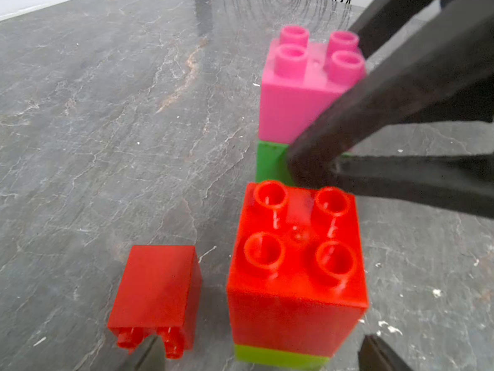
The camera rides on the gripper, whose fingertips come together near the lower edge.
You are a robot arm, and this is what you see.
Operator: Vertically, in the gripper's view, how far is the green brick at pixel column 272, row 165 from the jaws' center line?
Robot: 5.4cm up relative to the gripper axis.
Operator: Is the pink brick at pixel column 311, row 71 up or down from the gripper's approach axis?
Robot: Move up.
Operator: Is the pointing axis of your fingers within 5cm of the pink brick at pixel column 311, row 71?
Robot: no
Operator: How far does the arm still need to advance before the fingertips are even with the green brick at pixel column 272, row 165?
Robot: About 3.0cm along the axis.
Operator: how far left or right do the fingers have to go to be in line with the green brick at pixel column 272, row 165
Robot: Roughly 0.3cm right.
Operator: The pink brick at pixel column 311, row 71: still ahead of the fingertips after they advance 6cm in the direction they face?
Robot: no
